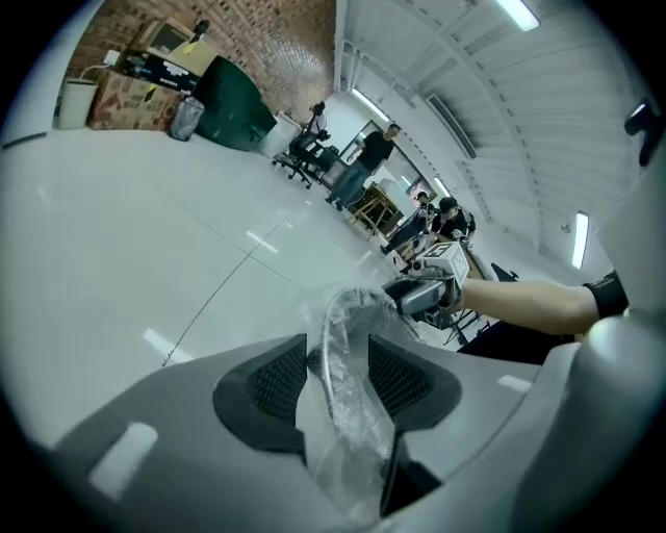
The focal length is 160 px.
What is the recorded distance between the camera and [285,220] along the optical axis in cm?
94.8

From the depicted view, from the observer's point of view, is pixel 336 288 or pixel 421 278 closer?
pixel 421 278

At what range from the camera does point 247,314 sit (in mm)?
369

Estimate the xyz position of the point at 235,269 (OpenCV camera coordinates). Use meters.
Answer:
(-0.309, 0.022, 0.441)

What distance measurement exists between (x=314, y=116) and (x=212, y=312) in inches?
100.40

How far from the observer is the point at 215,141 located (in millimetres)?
1040

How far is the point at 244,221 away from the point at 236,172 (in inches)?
25.31

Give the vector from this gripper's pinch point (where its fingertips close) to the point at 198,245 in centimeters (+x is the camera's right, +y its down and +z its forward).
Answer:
(-42.3, -10.5, 27.7)

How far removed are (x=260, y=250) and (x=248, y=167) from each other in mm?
1128

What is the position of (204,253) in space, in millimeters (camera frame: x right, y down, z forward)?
(-388, -26, 388)

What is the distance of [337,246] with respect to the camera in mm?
1302

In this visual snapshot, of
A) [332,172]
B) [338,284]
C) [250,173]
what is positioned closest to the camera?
[338,284]

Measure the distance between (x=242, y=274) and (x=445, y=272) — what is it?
0.528 metres

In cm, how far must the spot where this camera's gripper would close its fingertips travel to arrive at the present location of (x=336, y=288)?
69.1

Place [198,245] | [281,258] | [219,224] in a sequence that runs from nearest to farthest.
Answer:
[198,245] < [219,224] < [281,258]

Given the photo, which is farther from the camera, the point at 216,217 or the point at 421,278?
the point at 216,217

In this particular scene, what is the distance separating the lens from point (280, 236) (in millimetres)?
769

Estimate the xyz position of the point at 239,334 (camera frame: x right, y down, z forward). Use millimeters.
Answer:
(-225, 172, 319)

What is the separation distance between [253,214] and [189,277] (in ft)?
1.651

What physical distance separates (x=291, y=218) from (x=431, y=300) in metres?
1.004

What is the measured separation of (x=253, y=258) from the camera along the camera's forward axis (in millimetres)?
529

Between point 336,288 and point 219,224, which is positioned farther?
point 336,288

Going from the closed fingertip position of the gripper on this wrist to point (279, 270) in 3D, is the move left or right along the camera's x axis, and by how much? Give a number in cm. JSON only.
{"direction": "left", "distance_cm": 22.3}

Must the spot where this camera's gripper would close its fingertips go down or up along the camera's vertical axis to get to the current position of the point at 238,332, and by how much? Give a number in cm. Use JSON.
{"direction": "down", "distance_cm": 11.4}

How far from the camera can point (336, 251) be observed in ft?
3.932

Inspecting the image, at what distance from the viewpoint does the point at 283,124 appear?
2253 millimetres

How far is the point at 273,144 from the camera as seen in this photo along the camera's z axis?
2.028 metres
